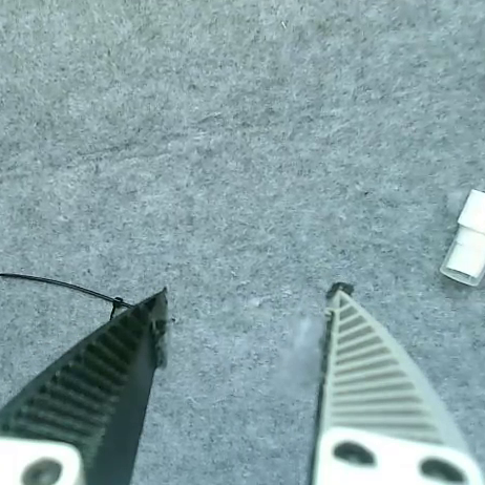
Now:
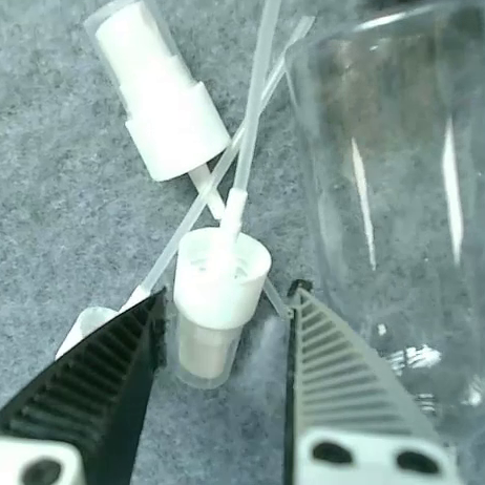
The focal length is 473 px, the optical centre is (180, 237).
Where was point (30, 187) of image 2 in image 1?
[388, 78]
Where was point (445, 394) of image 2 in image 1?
out of view
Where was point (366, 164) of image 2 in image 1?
out of view
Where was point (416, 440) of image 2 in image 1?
on the gripper
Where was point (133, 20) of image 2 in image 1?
out of view
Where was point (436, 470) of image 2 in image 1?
on the gripper
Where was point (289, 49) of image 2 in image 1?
out of view
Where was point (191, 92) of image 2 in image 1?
out of view
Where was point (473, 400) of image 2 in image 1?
out of view
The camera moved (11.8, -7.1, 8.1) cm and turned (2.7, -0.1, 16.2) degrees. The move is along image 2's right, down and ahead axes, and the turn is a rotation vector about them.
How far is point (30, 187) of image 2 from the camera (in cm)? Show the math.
In image 1: (388, 78)
Lens distortion: small
Without the rotation = (388, 78) rotated by (-2.7, 0.1, -16.2) degrees = (337, 51)
Shift in x = 337 - 30 = 307 px
Pixels from centre = 337 - 180 = 157 px
Depth = (focal length * move right - pixels from centre * move ahead) / shift = (473 * 11.8 - 157 * 8.1) / 307 = (5581.4 - 1271.7) / 307 = 4309.7 / 307 = 14.0 cm
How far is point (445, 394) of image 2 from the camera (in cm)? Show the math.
In image 1: out of view, so can't triangulate
Estimated depth ~ 13.7 cm
